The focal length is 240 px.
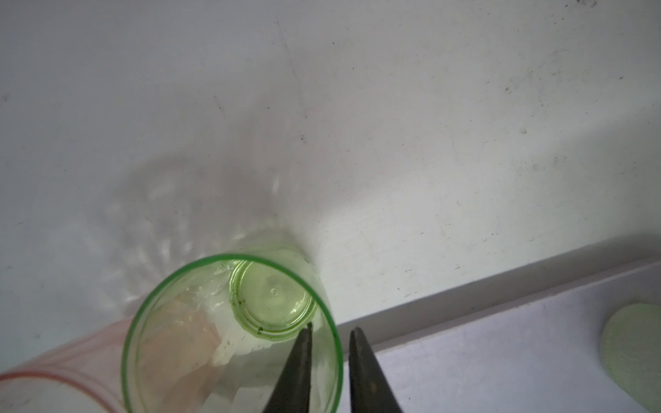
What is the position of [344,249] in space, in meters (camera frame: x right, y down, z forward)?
(0.009, 0.026, 0.158)

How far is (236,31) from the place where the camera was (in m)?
0.152

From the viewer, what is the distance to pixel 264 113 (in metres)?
0.154

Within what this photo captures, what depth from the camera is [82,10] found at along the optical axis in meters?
0.149

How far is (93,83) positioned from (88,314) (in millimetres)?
137

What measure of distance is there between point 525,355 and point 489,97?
0.521ft

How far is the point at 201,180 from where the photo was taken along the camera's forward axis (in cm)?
15.5

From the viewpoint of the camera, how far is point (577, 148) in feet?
0.524

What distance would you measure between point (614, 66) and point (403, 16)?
0.474ft

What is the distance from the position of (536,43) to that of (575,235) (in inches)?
4.78

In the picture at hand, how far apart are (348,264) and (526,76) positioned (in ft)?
0.539

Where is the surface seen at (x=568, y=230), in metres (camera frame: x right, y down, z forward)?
(0.156, 0.015, 0.161)

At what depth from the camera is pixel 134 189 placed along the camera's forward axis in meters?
0.154

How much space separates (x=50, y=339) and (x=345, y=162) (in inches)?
8.46

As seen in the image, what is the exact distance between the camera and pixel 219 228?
15.7cm

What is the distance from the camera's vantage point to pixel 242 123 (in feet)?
0.505

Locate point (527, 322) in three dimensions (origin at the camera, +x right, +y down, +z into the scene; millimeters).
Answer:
(128, 70, 159)

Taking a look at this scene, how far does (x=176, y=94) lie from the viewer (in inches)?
5.99
